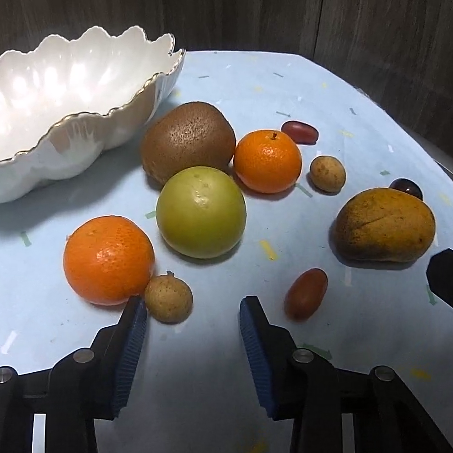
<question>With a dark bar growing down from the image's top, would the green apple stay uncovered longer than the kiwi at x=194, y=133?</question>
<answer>Yes.</answer>
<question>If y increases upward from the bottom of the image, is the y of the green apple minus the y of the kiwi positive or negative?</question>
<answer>Negative.</answer>
